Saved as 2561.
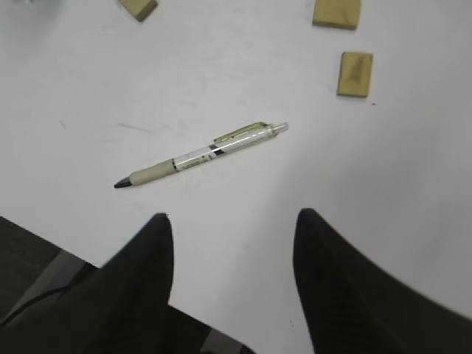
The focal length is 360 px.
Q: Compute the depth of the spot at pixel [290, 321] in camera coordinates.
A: 11.4 inches
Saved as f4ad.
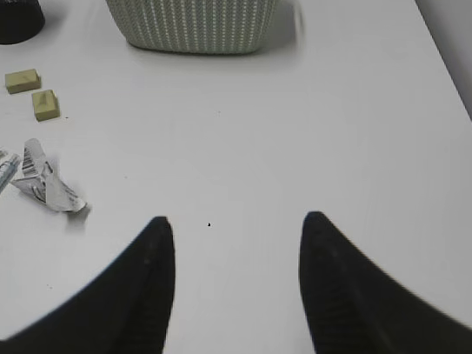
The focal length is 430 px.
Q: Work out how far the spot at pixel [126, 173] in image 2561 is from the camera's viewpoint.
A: 11.4 inches
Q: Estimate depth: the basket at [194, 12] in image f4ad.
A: 17.6 inches
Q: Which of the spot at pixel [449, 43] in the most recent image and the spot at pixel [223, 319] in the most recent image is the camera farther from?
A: The spot at pixel [449, 43] in the most recent image
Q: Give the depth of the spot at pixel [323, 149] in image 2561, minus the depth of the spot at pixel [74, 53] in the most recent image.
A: -9.0 inches
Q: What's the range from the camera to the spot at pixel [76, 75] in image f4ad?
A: 19.0 inches
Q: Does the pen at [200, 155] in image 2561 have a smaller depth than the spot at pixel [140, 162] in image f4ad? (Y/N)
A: Y
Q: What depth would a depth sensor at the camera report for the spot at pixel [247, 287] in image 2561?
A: 11.5 inches
